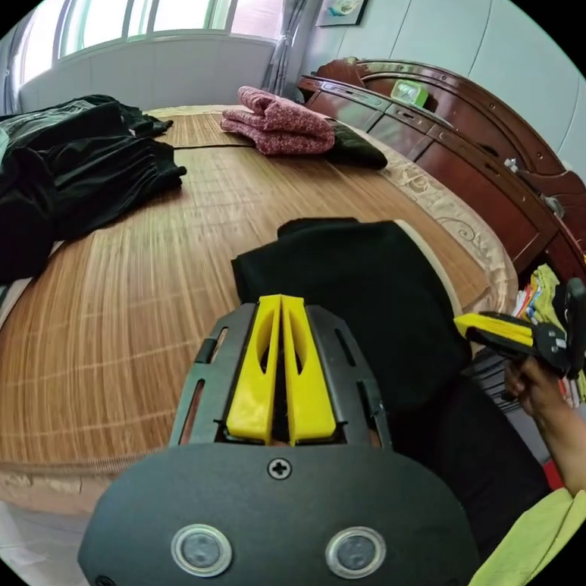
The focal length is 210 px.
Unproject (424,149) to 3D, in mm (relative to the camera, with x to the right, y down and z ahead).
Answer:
(621, -668, 764)

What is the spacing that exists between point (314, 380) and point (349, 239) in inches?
11.30

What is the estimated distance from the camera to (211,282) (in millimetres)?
280

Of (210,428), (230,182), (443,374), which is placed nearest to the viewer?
(210,428)

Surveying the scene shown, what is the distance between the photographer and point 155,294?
24.8 cm

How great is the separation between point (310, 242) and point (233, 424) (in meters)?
0.27

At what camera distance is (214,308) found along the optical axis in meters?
0.26

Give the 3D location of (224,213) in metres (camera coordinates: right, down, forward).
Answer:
(-0.129, -0.154, 0.384)

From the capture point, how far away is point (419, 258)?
0.33 meters

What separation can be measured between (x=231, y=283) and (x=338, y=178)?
0.55m

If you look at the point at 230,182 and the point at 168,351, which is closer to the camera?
the point at 168,351

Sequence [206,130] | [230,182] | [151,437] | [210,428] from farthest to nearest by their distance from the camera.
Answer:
[206,130]
[230,182]
[151,437]
[210,428]

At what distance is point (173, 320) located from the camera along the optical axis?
23.4cm

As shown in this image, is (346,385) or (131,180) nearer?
(346,385)

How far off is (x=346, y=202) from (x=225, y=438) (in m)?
0.58

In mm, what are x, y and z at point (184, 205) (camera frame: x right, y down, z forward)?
(-214, -179, 376)

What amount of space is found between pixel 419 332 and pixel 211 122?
1171 millimetres

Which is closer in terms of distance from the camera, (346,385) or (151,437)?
(346,385)

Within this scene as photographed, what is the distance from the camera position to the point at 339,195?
553 millimetres

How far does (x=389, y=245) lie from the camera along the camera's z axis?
0.34m

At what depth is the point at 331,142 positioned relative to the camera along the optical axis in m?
0.64

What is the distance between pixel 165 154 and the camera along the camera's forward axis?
1.386 feet

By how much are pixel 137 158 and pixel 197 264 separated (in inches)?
13.71
